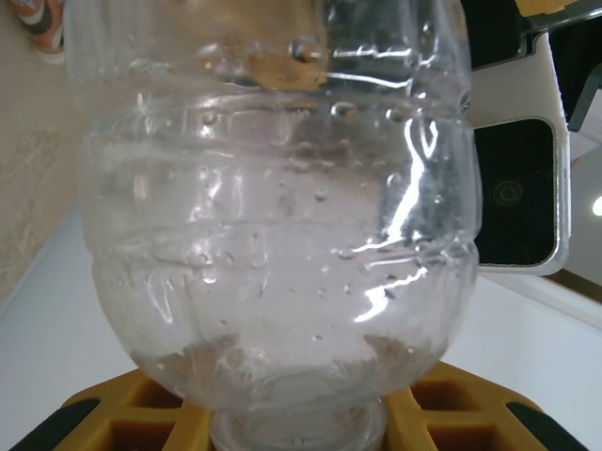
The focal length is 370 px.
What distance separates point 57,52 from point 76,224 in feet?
1.290

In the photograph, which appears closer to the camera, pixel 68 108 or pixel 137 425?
pixel 137 425

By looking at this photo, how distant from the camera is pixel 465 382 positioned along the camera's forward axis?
69 mm

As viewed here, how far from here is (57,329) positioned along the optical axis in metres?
0.654

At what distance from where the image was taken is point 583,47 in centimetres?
17.2

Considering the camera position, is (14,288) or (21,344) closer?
(14,288)

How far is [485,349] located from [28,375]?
942mm

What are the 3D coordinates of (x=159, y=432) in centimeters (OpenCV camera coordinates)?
(-2.3, 3.4, 6.0)

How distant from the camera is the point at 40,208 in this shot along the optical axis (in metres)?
0.563

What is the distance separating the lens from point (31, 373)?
24.56 inches

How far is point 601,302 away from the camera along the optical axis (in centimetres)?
101.3

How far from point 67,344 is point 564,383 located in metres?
1.104

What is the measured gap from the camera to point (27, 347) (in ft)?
2.084

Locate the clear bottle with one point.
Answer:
(282, 235)

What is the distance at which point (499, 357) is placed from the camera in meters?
0.882

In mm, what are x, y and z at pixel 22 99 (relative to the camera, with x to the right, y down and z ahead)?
(-331, -149, 439)

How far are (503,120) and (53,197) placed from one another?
2.130 feet

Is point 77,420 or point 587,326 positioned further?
point 587,326
